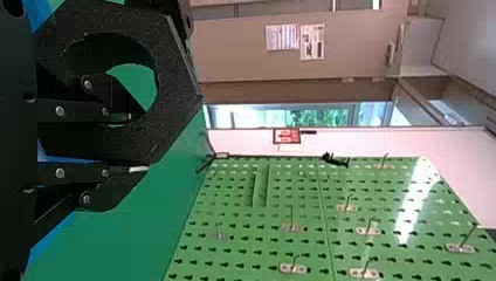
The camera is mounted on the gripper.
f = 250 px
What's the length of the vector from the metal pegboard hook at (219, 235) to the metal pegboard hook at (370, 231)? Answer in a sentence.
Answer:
They're about 20 in apart.
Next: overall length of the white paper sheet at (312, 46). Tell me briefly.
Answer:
12 in.
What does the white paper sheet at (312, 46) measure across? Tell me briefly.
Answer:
Probably around 8 in.
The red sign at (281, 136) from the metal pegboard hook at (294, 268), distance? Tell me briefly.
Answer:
Looks like 38 in.
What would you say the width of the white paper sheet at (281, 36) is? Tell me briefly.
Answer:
Best guess: 9 in.
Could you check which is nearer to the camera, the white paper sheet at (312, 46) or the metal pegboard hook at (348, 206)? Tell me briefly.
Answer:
The metal pegboard hook, I think.
